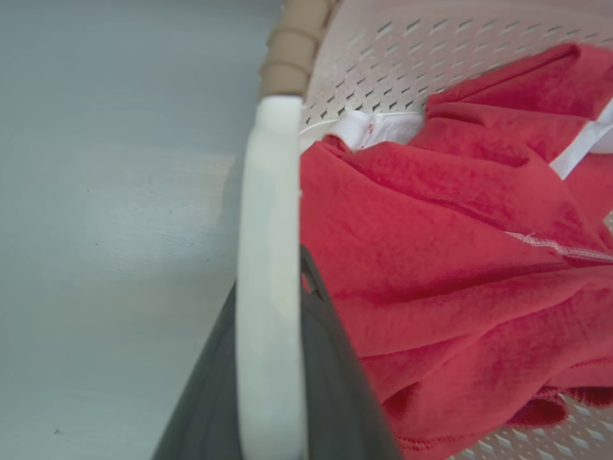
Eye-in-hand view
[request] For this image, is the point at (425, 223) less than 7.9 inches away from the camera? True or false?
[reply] True.
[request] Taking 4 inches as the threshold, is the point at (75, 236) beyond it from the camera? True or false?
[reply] True.
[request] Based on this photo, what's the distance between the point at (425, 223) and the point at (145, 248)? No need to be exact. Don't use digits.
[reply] Seven inches.
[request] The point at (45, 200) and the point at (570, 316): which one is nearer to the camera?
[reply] The point at (570, 316).
